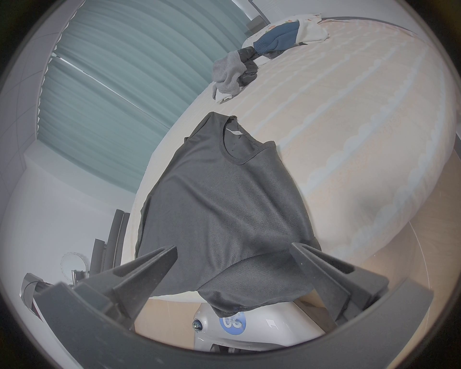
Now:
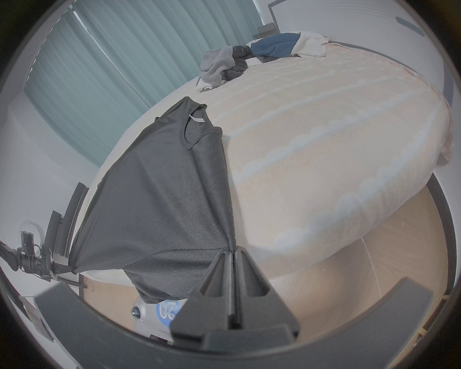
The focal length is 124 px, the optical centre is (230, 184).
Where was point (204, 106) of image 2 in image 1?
[234, 117]
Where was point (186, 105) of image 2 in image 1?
[213, 120]
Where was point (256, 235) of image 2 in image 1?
[336, 239]
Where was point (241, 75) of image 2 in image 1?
[256, 77]
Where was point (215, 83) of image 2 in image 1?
[234, 92]
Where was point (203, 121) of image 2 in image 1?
[241, 133]
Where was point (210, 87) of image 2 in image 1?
[230, 97]
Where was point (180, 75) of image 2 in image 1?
[189, 91]
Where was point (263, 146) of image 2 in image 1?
[319, 153]
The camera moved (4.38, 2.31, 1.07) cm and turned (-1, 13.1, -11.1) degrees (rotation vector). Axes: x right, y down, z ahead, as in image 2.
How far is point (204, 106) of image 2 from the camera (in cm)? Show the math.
Same point in image 1: (234, 117)
Lens distortion: too large to triangulate
Estimated depth ≈ 28.2 cm
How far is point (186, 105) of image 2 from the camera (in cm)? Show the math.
Same point in image 1: (213, 120)
Lens distortion: too large to triangulate
Estimated depth ≈ 31.9 cm
